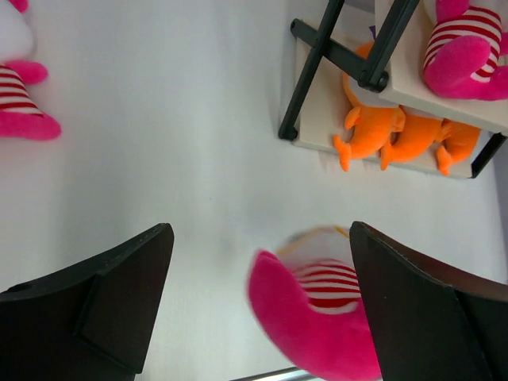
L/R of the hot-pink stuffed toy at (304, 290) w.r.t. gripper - right
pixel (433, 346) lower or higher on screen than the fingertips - lower
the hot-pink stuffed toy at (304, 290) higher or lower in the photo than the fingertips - lower
